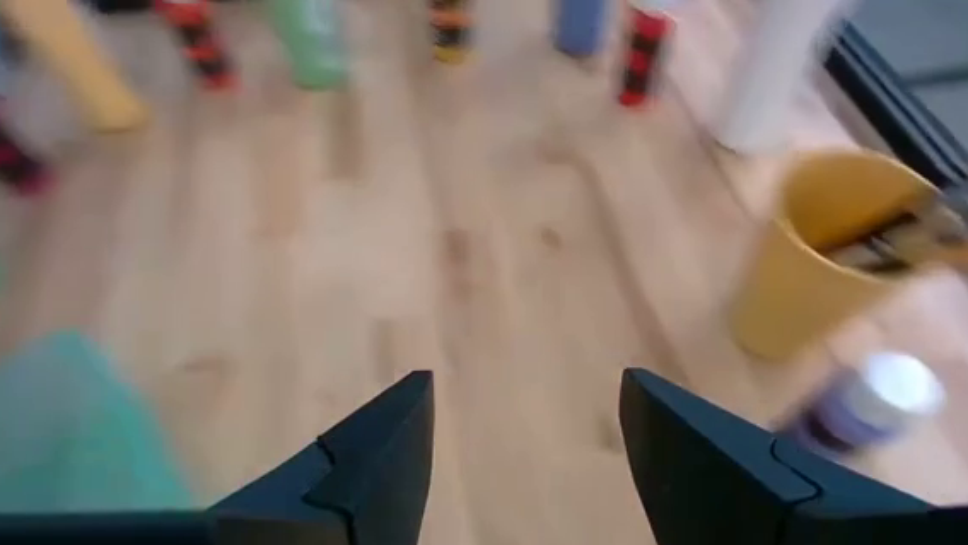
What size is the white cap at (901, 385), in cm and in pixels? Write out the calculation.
Physical size: about 3.3 cm
Edge pixels: (864, 423), (923, 364)
Size in the image = sqrt((923 - 864)^2 + (423 - 364)^2) = 83 px
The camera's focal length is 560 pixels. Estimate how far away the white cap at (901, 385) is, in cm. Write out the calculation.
Depth = focal length * physical size / size in the image = 560 * 3.3 / 83 = 22.3 cm
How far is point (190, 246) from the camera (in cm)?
39.3
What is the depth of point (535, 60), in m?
0.496
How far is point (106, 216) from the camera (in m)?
0.412
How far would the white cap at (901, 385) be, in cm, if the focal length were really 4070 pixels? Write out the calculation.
Depth = focal length * physical size / size in the image = 4070 * 3.3 / 83 = 161.8 cm
